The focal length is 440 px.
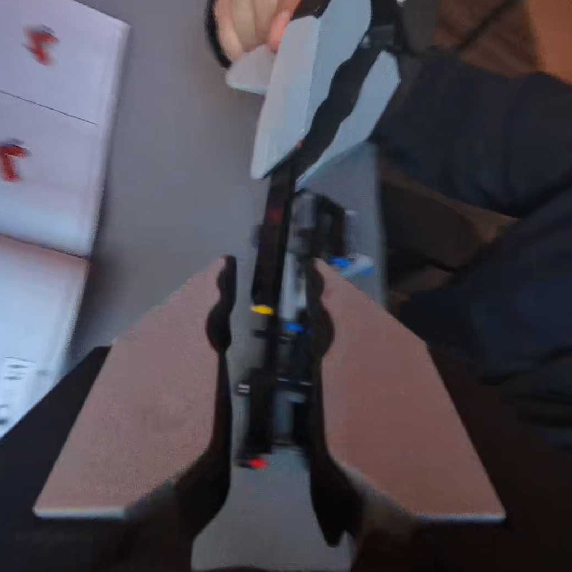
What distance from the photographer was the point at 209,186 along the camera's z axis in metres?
0.316

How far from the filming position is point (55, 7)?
0.301 m

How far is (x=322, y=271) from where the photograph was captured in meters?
0.123

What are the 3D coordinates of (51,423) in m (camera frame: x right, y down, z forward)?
(-0.041, 0.024, 0.075)

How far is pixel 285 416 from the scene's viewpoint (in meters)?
0.277

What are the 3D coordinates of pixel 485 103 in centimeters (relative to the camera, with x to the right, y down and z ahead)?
(19.5, -17.5, 44.5)

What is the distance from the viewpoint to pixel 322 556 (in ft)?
0.837

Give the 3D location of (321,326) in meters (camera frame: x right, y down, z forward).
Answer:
(0.008, 0.010, 0.105)

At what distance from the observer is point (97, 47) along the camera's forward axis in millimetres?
307

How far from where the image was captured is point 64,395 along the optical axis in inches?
3.17

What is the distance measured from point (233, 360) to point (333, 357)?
189 mm

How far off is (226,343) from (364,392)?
0.142 ft

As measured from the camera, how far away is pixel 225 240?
1.003 feet

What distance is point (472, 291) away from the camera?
0.436m
